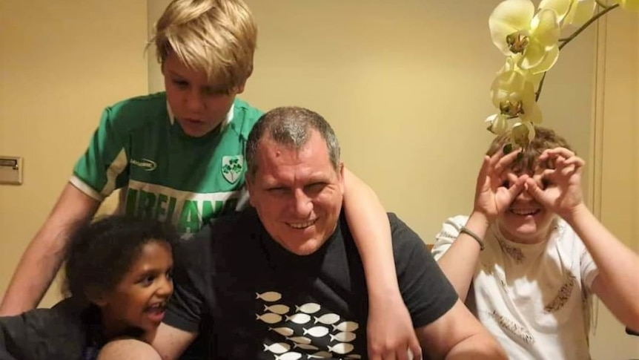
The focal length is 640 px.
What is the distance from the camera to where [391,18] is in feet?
7.59

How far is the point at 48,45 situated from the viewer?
6.75 ft

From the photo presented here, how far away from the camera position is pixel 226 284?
51.4 inches

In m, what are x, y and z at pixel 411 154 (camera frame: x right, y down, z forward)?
(0.34, -0.09, 2.38)

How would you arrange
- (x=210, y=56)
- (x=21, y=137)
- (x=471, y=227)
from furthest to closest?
1. (x=21, y=137)
2. (x=471, y=227)
3. (x=210, y=56)

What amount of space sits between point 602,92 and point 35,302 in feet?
6.98

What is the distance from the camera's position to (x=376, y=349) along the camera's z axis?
115 cm

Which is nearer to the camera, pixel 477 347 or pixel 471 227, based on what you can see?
pixel 477 347

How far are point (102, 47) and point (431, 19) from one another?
117 cm

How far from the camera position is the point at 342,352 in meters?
1.29

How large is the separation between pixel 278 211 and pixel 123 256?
310mm

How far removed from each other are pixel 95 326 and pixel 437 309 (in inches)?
26.5

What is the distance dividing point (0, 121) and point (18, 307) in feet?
3.38

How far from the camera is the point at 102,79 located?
6.82 ft

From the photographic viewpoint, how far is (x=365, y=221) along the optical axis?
124 cm

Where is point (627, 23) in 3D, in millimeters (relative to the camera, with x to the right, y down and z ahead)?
(1163, -591, 2400)

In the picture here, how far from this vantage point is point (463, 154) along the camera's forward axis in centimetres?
243

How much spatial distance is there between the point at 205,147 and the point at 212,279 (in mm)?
276

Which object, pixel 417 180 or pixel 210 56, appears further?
pixel 417 180

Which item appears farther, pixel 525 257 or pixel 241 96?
pixel 241 96

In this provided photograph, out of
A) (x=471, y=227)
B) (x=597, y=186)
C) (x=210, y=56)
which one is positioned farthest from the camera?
(x=597, y=186)

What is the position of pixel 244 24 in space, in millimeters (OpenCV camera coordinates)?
(-145, -303, 1237)

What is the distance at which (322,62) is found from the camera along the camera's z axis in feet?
7.41
